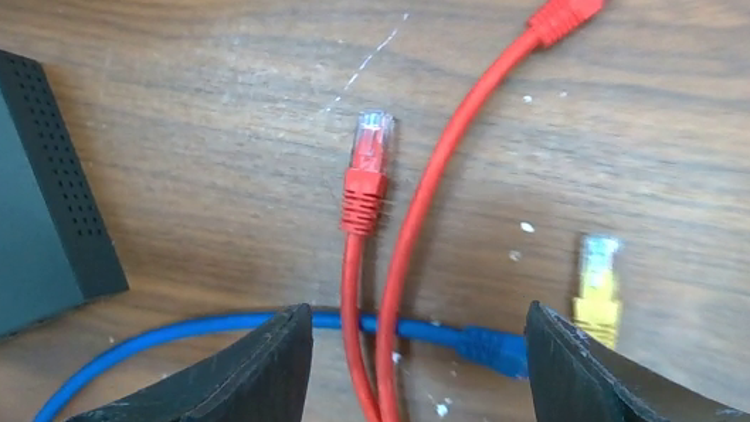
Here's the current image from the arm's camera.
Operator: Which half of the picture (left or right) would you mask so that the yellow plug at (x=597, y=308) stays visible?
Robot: Left
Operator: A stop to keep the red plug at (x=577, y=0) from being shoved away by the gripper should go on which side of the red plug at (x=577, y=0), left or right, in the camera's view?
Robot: Right
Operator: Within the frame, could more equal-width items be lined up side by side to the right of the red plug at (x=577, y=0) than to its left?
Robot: No
